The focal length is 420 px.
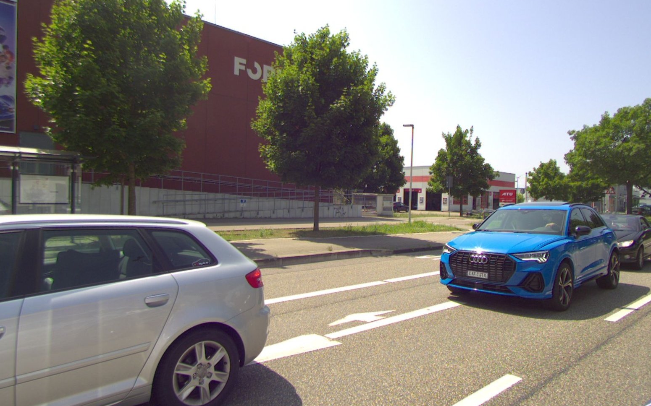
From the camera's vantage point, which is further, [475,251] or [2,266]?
[475,251]

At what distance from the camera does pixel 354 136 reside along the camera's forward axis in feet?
58.7

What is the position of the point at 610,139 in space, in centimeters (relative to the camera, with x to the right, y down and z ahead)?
(2362, -508, 3509)

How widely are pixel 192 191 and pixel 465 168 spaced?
82.1 feet

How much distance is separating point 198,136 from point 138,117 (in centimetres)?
1404

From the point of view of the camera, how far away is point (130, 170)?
13077mm

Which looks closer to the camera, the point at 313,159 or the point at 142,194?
the point at 313,159

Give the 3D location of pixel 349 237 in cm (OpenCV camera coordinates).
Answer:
(95, 131, 1654)

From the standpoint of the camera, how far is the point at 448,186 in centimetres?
4075

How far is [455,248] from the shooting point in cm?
673

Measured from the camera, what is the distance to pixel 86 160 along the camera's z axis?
12170 mm

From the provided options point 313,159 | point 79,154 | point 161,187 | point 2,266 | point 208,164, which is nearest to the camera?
point 2,266

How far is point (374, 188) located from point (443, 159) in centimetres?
719

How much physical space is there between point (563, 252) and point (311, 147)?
1117 centimetres

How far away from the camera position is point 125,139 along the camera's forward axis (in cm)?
1134

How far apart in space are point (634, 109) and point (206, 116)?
1387 inches

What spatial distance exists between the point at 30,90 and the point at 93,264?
10.7 meters

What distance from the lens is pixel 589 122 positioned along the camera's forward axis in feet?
131

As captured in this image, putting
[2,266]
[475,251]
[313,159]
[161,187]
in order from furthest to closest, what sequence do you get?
[161,187]
[313,159]
[475,251]
[2,266]

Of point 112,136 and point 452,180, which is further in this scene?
point 452,180

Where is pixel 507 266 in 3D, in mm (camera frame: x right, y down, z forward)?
(2618, 880, 6066)

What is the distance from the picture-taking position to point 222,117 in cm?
2735

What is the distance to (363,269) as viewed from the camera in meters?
10.1
